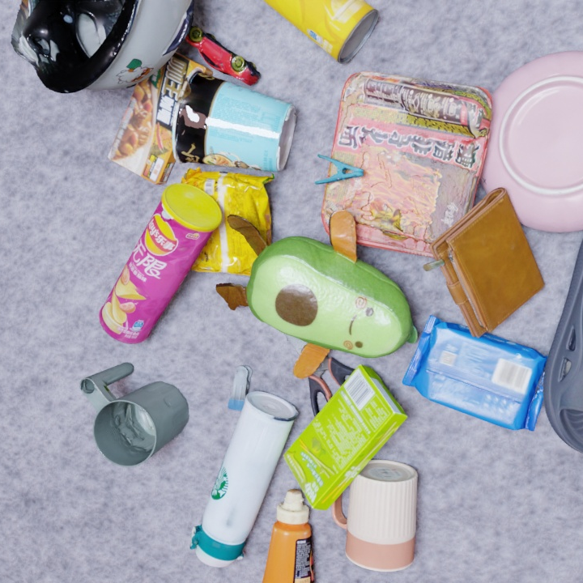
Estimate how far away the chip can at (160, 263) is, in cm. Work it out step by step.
Edge pixels: (201, 189), (120, 341)
True size parallel to the image plane: about 20.3 cm
Apparent size = sqrt((201 - 120)^2 + (341 - 189)^2) = 172 px
Focal length: about 740 px
Distance from the camera = focal length * true size / apparent size = 740 * 20.3 / 172 = 87.3 cm
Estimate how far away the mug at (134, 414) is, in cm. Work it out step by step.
Edge pixels: (93, 434), (185, 398)
True size parallel to the image plane: about 12.3 cm
Apparent size = sqrt((185 - 93)^2 + (434 - 398)^2) = 99 px
Distance from the camera = focal length * true size / apparent size = 740 * 12.3 / 99 = 91.9 cm
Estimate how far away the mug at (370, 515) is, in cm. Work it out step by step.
Edge pixels: (374, 459), (374, 570)
True size parallel to the image plane: about 13.3 cm
Apparent size = 570 - 459 = 111 px
Distance from the camera = focal length * true size / apparent size = 740 * 13.3 / 111 = 88.7 cm
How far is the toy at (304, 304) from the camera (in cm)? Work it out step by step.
Edge pixels: (217, 292), (403, 292)
True size parallel to the image plane: about 20.9 cm
Apparent size = 403 - 217 = 186 px
Distance from the camera = focal length * true size / apparent size = 740 * 20.9 / 186 = 83.2 cm
